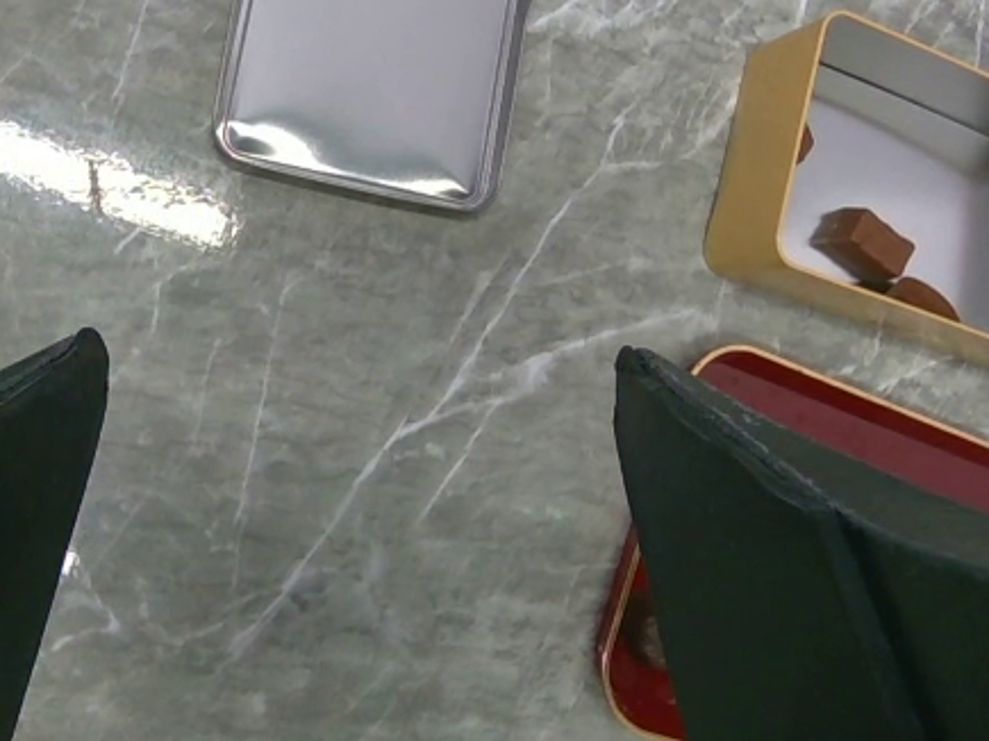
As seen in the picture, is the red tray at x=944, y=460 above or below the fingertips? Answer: below
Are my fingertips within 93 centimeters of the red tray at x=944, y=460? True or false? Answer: true
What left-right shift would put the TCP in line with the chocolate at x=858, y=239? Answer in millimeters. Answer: right 218 millimeters
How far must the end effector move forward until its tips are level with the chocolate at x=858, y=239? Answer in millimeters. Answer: 186 millimeters
